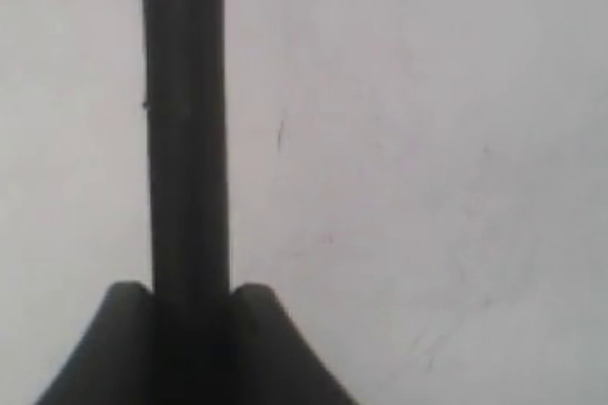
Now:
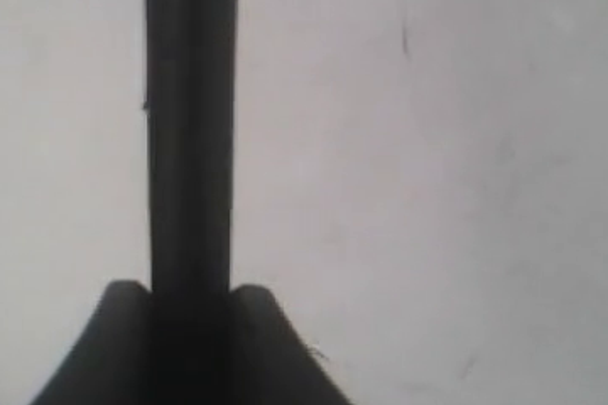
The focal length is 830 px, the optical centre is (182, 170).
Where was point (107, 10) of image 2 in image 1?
[67, 66]
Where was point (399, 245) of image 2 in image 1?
hidden
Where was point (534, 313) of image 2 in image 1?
hidden
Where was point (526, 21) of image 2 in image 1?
[364, 166]
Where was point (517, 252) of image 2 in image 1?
[314, 345]
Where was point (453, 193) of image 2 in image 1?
[281, 285]
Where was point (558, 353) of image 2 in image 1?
out of view
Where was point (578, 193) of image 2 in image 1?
[368, 307]
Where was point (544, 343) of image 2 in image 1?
out of view
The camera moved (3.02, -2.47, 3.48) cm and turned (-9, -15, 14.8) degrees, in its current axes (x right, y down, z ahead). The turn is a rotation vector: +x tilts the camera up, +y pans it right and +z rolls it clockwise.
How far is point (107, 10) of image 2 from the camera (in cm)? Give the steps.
Match in image 1: (67, 66)
Lens distortion: small
Without the rotation = (67, 66) rotated by (9, 15, -14.8) degrees = (243, -63)
Shift in x = 243 - 107 = 136 px
Pixels from centre = 243 - 182 = 61 px
Depth = (focal length · move right - pixels from centre · move ahead) / shift = (830 · 3.02 - 61 · 3.48) / 136 = (2506.6 - 212.28) / 136 = 2294.32 / 136 = 16.9 cm
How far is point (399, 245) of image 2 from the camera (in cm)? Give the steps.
Match in image 1: hidden, so can't triangulate
Depth ≈ 19.8 cm
